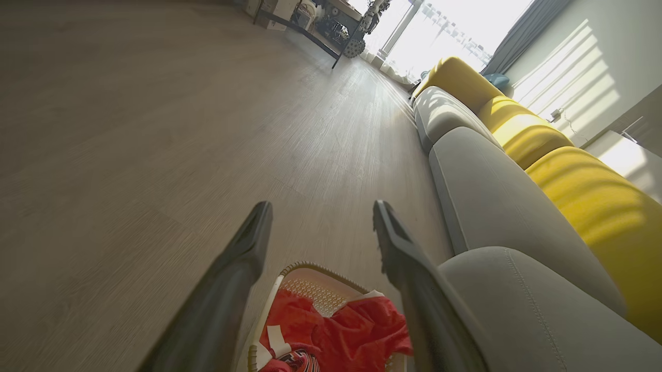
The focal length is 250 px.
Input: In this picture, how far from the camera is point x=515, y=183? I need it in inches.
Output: 42.0
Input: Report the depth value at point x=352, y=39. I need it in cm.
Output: 301.6
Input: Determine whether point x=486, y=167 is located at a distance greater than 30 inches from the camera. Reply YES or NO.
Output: YES
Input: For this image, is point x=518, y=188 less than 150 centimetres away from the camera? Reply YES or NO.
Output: YES
